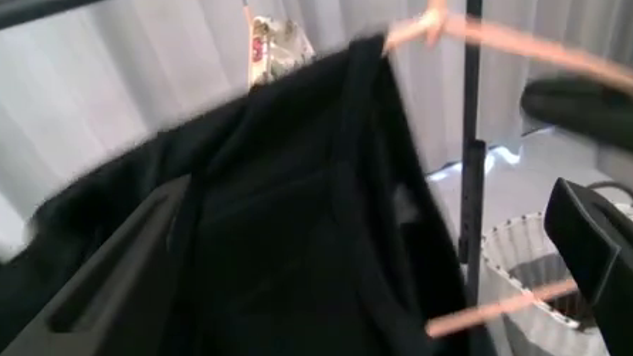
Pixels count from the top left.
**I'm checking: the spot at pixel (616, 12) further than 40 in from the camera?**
Yes.

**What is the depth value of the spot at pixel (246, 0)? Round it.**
46 in.

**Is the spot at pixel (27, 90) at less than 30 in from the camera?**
No.

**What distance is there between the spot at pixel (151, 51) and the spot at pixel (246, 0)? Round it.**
11 in.

